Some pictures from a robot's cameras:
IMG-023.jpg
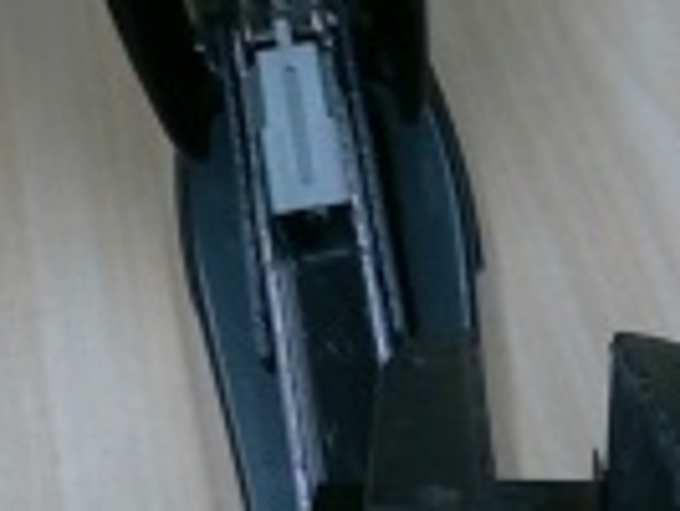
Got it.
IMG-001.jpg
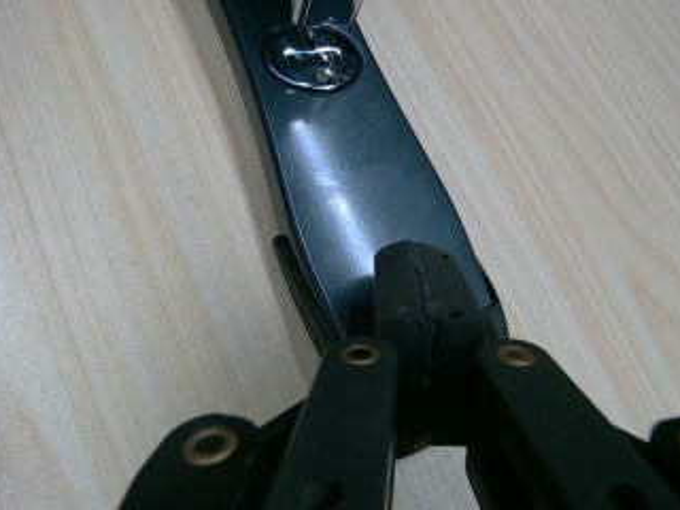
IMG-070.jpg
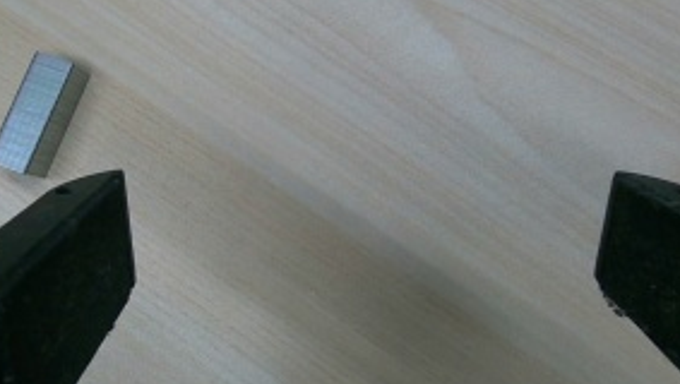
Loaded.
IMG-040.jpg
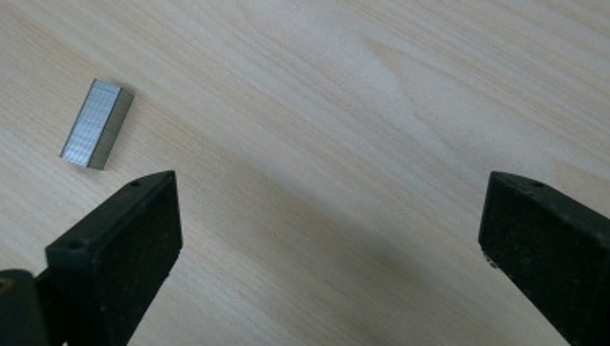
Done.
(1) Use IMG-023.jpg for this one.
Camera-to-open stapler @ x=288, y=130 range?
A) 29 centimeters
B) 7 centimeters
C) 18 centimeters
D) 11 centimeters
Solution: C) 18 centimeters
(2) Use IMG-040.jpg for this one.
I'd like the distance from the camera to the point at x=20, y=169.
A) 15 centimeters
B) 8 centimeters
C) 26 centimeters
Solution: A) 15 centimeters
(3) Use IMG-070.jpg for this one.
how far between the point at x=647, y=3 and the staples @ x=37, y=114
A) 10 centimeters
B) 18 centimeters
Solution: B) 18 centimeters
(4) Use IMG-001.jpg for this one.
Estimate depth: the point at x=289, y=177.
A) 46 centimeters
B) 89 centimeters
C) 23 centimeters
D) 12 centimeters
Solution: D) 12 centimeters
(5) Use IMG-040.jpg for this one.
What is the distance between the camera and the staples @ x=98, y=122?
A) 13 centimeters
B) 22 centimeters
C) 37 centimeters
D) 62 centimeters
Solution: A) 13 centimeters
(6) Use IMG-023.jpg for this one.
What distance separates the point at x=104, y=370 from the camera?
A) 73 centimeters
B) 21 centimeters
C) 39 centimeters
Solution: B) 21 centimeters
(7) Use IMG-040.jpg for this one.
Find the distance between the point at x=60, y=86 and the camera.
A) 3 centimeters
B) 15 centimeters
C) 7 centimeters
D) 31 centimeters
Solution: B) 15 centimeters
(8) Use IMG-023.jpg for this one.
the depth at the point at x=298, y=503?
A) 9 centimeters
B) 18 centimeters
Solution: B) 18 centimeters
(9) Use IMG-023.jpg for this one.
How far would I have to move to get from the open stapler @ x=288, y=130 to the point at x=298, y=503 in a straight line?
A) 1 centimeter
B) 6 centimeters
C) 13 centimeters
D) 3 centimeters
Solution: B) 6 centimeters
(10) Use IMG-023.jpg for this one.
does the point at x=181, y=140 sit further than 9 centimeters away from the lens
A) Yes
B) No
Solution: A) Yes
